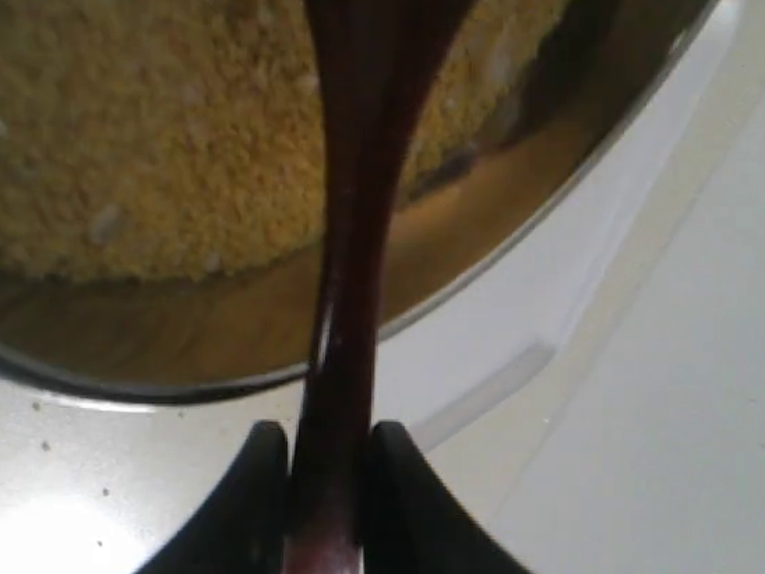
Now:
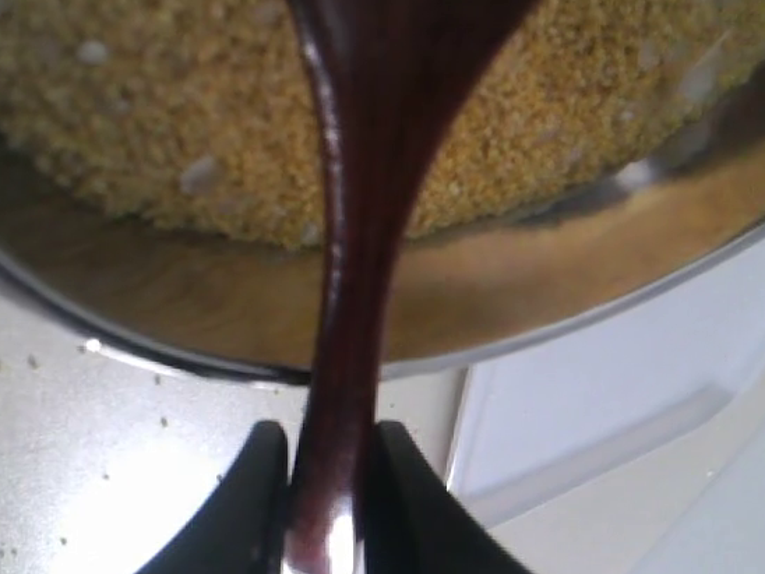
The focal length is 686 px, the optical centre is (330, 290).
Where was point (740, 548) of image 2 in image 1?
[576, 479]
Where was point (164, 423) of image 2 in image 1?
[46, 448]
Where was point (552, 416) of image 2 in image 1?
[407, 389]
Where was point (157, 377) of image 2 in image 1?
[37, 406]
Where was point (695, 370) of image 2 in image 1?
[522, 332]
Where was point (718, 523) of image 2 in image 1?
[556, 460]
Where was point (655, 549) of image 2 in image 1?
[508, 492]
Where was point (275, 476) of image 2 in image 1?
on the gripper
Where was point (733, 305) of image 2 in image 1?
[546, 274]
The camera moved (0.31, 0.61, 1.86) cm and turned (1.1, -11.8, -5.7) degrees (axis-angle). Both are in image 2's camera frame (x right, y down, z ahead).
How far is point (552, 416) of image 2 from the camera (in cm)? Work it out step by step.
Same point in image 1: (407, 389)
Lens distortion: small
Corrected for the turn = (407, 389) rotated by (-1.1, 11.8, 5.7) degrees = (544, 422)
Disparity in x = 544 - 552 = -8 px, too small to triangulate
Estimated depth ≈ 31.1 cm
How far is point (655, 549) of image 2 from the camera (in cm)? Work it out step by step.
Same point in image 1: (508, 492)
Lens distortion: small
Corrected for the turn = (508, 492) rotated by (-1.1, 11.8, 5.7) degrees = (647, 548)
Disparity in x = 647 - 655 = -8 px, too small to triangulate
Estimated depth ≈ 65.7 cm
